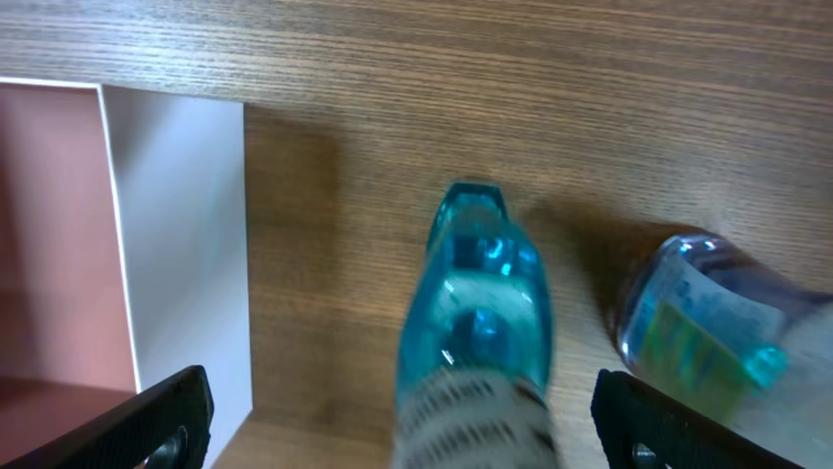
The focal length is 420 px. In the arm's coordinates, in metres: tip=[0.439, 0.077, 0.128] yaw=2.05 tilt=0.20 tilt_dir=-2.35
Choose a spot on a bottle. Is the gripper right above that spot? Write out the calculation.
Bottle: at (480, 313)
Where the gripper would land: (411, 388)
Gap right in the image ≈ 0.014 m
Gap up in the image ≈ 0.019 m
Image right, in the arm's axes = (cos(yaw), sin(yaw)) = (cos(2.05), sin(2.05)) = (-0.461, 0.887)
Image up, in the arm's axes = (-sin(yaw), cos(yaw)) = (-0.887, -0.461)
Move = gap right × image right + gap up × image up = 0.014 × (-0.461, 0.887) + 0.019 × (-0.887, -0.461) = (-0.023, 0.004) m
Goal = tip + move = (0.439, 0.077) + (-0.023, 0.004) = (0.416, 0.081) m
Length of the move = √((-0.023)² + 0.004²) = 0.023 m
Lined up (within 0.02 m)? 0.023 ≥ 0.02, so no
